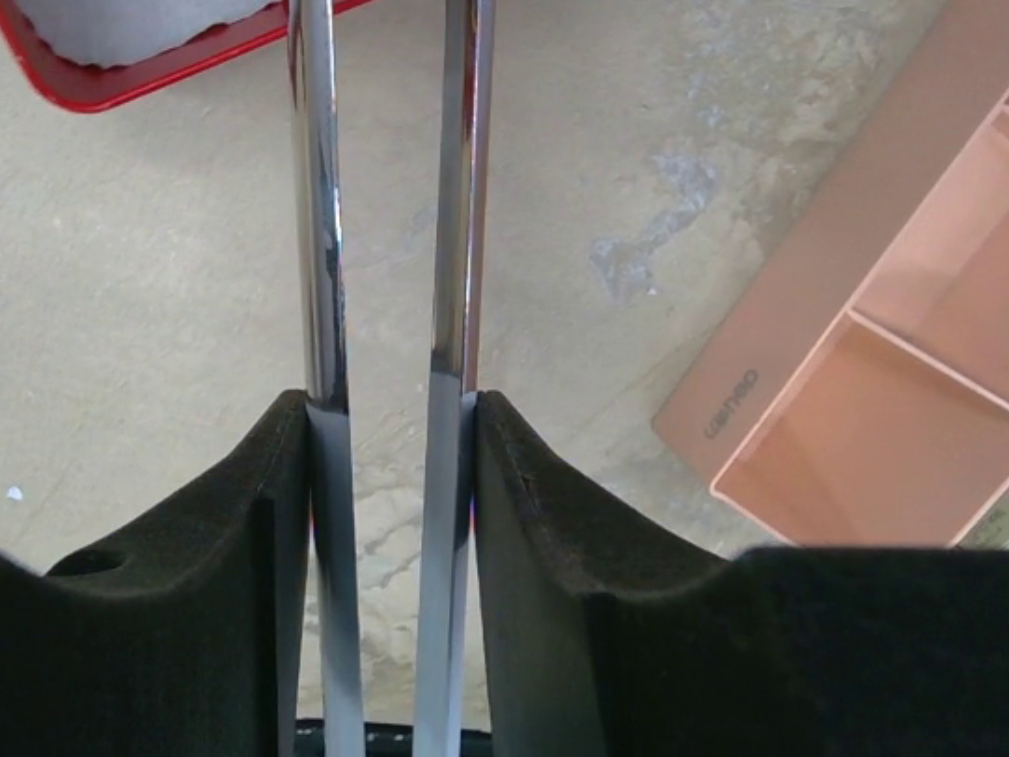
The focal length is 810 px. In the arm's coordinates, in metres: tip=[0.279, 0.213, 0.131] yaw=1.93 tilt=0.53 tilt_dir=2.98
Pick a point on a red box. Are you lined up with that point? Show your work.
Red box: at (94, 90)
Going straight down, the gripper lands at: (289, 214)
Error right in the picture ≈ -0.048 m
Error up in the picture ≈ 0.048 m
Picture right, in the arm's axes = (cos(yaw), sin(yaw)) = (cos(1.93), sin(1.93)) = (-0.352, 0.936)
Picture up, in the arm's axes = (-sin(yaw), cos(yaw)) = (-0.936, -0.352)
Move = error right × picture right + error up × picture up = -0.048 × (-0.352, 0.936) + 0.048 × (-0.936, -0.352) = (-0.028, -0.062) m
Goal = tip + move = (0.279, 0.213) + (-0.028, -0.062) = (0.251, 0.151) m
Distance to move = √((-0.028)² + (-0.062)²) = 0.068 m
Lined up (within 0.02 m)? 0.068 ≥ 0.02, so no
